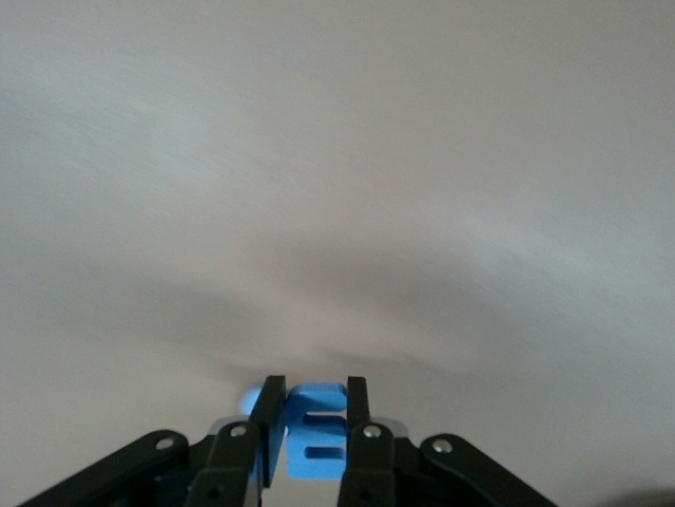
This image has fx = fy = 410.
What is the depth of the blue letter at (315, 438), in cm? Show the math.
Physical span ≈ 3.7 cm
Endpoints: (315, 383), (315, 480)
Span in the image = 480 - 383 = 97 px
Distance = focal length * physical span / span in the image = 410 * 3.7 / 97 = 15.6 cm
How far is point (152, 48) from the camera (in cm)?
20.1
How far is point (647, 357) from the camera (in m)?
0.243
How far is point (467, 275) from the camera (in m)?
0.228
